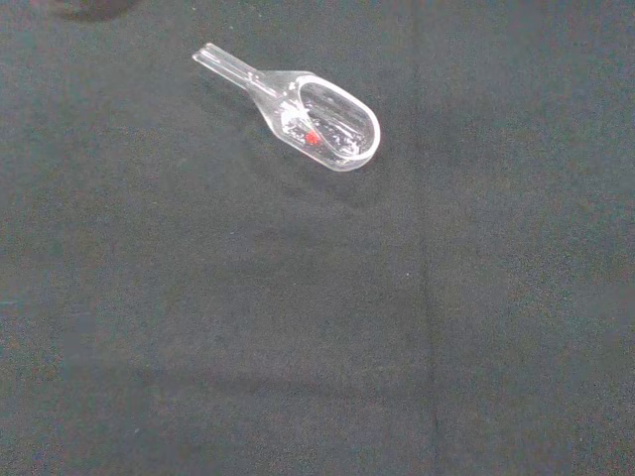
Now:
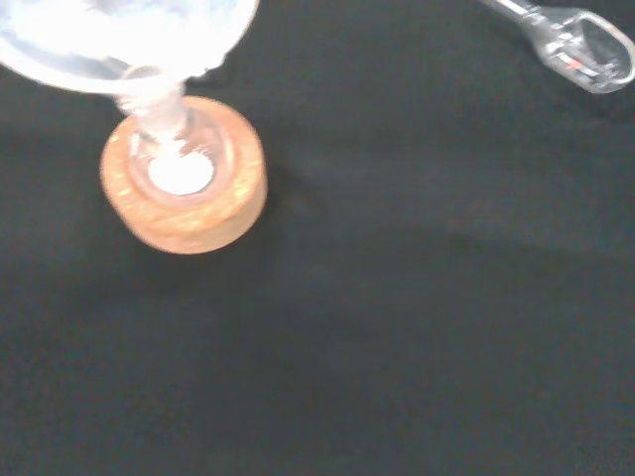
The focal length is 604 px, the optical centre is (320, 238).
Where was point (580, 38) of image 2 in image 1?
[310, 106]
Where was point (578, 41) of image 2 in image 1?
[308, 110]
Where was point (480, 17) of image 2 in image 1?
[204, 84]
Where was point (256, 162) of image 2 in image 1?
out of view
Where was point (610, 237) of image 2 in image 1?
[345, 358]
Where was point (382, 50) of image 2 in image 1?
[70, 128]
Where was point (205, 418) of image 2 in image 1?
out of view
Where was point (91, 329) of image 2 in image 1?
out of view
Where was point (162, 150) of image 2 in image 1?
out of view
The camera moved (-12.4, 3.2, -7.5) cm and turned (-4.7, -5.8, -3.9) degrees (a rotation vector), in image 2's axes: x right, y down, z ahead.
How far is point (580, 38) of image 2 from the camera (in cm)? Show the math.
Match in image 1: (310, 106)
Lens distortion: small
Corrected for the turn = (310, 106) rotated by (4.7, 5.8, 3.9) degrees = (383, 54)
Parallax in x = 383 − 580 = -197 px
Pixels from centre = 383 − 320 = 63 px
Depth = (focal length × move right − pixels from centre × move ahead) / parallax = (604 × (-12.4) − 63 × (-7.5)) / (-197) = (-7489.6 − (-472.5)) / (-197) = -7017.1 / (-197) = 35.6 cm
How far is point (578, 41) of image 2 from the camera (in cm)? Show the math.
Match in image 1: (308, 110)
Lens distortion: small
Corrected for the turn = (308, 110) rotated by (4.7, 5.8, 3.9) degrees = (380, 58)
Parallax in x = 380 − 578 = -198 px
Pixels from centre = 380 − 320 = 60 px
Depth = (focal length × move right − pixels from centre × move ahead) / parallax = (604 × (-12.4) − 60 × (-7.5)) / (-198) = (-7489.6 − (-450)) / (-198) = -7039.6 / (-198) = 35.6 cm
